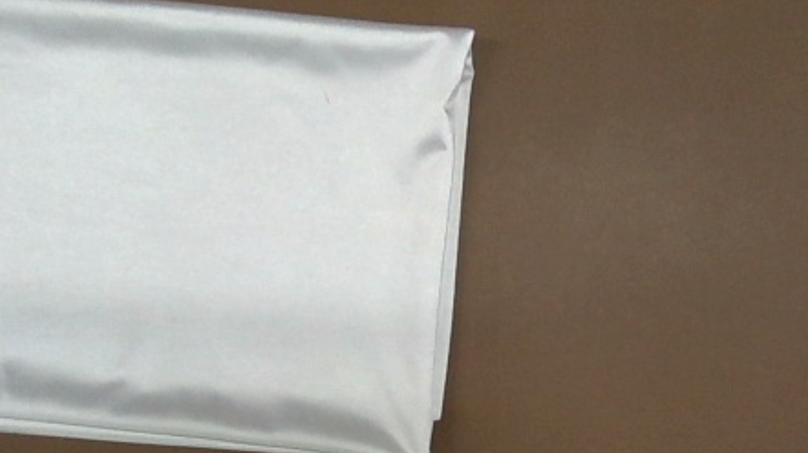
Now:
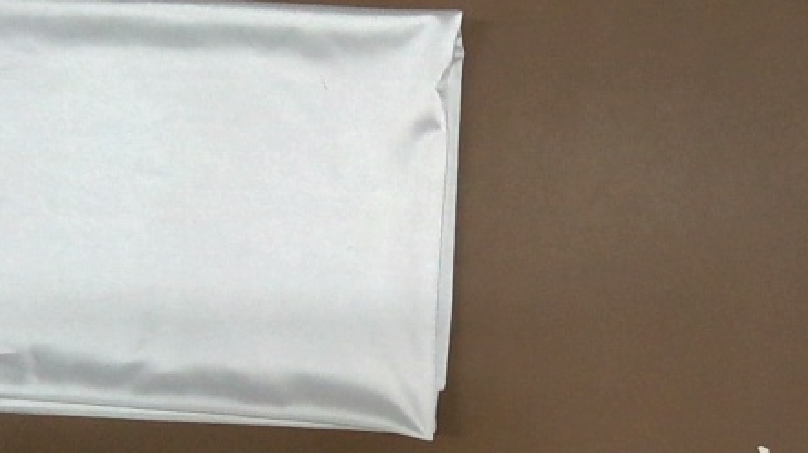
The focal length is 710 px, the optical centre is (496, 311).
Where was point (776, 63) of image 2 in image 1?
[789, 95]
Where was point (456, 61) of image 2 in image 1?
[465, 80]
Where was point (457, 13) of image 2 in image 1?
[469, 32]
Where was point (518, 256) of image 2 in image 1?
[521, 283]
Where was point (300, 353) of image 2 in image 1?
[291, 376]
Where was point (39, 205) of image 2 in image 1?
[19, 212]
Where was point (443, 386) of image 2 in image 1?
[439, 415]
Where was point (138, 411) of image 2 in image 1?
[115, 433]
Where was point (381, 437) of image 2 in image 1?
out of view
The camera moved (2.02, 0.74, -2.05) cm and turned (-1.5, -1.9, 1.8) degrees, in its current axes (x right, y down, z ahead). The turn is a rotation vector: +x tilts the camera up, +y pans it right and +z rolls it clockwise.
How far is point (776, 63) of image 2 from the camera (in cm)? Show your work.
Same point in image 1: (789, 95)
Lens distortion: small
Without the rotation = (789, 95) rotated by (1.5, 1.9, -1.8) degrees = (812, 62)
Parallax in x = 812 - 776 = 36 px
Pixels from centre = 812 - 496 = 316 px
Depth = (focal length * move right - pixels from centre * move ahead) / parallax = (710 * 2.02 - 316 * (-2.05)) / 36 = (1434.2 - (-647.8)) / 36 = 2082 / 36 = 57.8 cm
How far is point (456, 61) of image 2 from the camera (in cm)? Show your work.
Same point in image 1: (465, 80)
Lens distortion: small
Without the rotation = (465, 80) rotated by (1.5, 1.9, -1.8) degrees = (481, 60)
Parallax in x = 481 - 456 = 25 px
Pixels from centre = 481 - 496 = -15 px
Depth = (focal length * move right - pixels from centre * move ahead) / parallax = (710 * 2.02 - (-15) * (-2.05)) / 25 = (1434.2 - 30.75) / 25 = 1403.45 / 25 = 56.1 cm
